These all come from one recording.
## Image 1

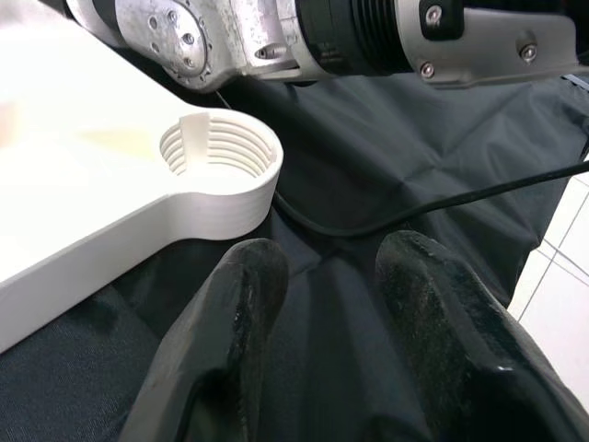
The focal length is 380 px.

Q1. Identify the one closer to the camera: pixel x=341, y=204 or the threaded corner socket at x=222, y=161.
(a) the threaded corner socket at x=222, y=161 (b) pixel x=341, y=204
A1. a

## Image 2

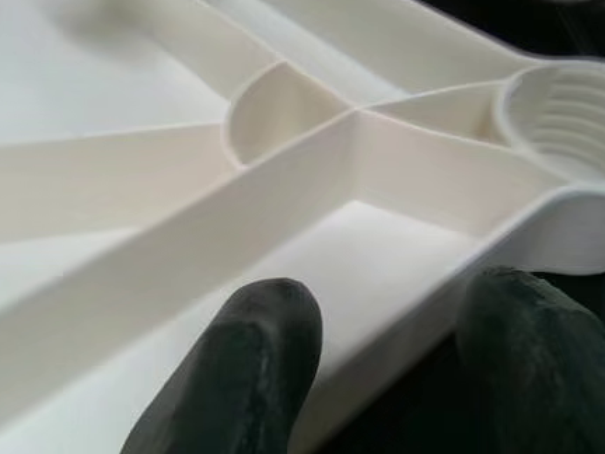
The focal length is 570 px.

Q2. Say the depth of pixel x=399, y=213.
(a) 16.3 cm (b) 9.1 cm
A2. a

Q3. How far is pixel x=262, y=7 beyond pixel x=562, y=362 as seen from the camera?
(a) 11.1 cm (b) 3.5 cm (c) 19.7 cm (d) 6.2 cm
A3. c

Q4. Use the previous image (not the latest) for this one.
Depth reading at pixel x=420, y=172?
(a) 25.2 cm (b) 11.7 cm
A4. a

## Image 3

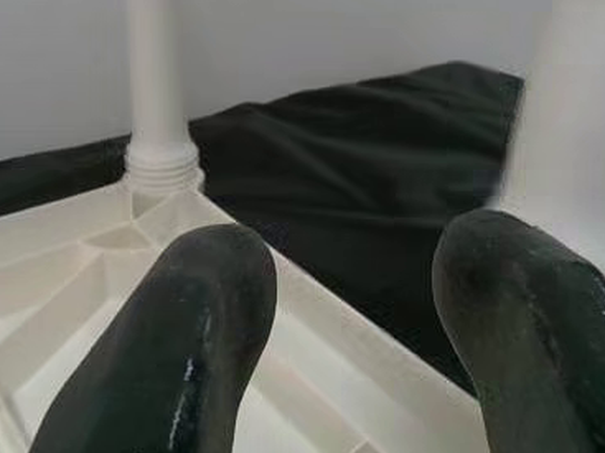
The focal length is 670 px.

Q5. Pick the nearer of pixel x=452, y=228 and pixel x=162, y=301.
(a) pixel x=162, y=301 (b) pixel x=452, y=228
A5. a

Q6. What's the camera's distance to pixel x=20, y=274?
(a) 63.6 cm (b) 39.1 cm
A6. b

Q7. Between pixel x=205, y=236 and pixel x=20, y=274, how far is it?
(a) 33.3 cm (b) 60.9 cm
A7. a

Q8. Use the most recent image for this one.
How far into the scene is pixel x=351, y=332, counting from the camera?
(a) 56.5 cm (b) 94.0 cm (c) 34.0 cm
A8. c

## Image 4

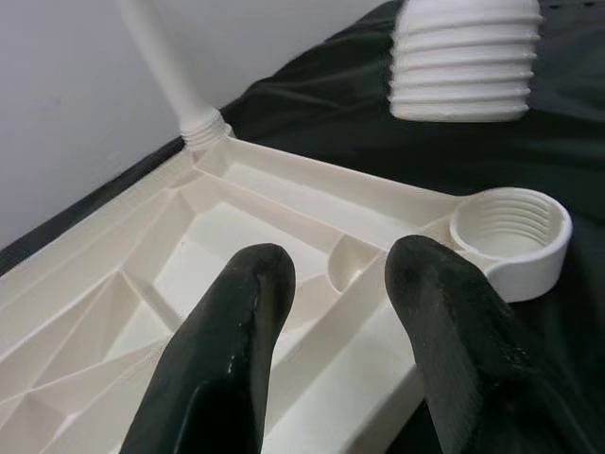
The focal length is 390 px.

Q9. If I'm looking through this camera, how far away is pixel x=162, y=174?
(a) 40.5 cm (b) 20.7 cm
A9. a

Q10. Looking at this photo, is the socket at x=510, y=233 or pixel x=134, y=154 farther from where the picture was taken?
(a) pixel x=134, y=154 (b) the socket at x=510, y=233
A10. a

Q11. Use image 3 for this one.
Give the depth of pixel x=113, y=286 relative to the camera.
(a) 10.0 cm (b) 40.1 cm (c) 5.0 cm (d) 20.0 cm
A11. b

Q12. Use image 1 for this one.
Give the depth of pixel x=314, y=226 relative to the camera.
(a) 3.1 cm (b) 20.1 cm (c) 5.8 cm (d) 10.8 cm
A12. b

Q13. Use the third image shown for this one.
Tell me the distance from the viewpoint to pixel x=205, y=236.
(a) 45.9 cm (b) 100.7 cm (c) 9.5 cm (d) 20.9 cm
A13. c

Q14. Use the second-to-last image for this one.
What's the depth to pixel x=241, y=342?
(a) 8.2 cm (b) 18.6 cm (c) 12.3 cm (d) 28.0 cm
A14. a

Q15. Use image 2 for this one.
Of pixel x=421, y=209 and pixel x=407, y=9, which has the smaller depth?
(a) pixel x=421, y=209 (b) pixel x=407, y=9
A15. a

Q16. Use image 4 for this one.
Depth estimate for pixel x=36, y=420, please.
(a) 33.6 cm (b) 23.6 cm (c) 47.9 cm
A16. b

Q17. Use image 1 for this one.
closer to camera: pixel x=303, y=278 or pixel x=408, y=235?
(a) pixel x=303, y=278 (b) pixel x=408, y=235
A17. b

